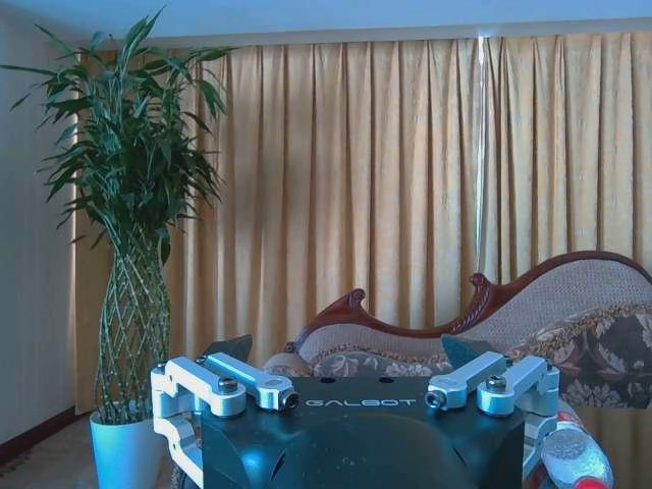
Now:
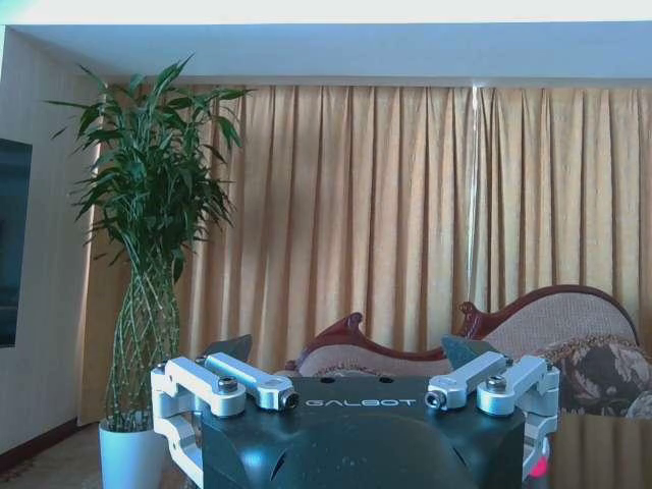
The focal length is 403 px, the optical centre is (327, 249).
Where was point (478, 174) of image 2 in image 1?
[486, 135]
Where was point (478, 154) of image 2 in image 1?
[485, 112]
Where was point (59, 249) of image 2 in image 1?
[40, 233]
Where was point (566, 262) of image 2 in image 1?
[583, 226]
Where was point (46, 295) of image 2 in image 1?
[29, 283]
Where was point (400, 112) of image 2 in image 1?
[400, 69]
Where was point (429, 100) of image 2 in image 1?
[431, 54]
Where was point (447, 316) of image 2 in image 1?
[456, 288]
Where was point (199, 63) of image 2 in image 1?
[175, 22]
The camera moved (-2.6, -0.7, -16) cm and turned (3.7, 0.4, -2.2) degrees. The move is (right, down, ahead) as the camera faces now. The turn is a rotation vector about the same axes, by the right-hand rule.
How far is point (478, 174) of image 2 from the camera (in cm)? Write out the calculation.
Same point in image 1: (486, 135)
Lens distortion: small
With the camera's turn undone = (486, 135) rotated by (-3.7, -0.4, 2.2) degrees = (484, 169)
Shift in x = 484 - 478 = 6 px, too small to triangulate
Depth by eye ≈ 257.6 cm
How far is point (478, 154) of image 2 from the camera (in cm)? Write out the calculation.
Same point in image 1: (485, 112)
Lens distortion: small
With the camera's turn undone = (485, 112) rotated by (-3.7, -0.4, 2.2) degrees = (483, 147)
Shift in y = 147 - 154 = -7 px, too small to triangulate
Depth by eye ≈ 258.8 cm
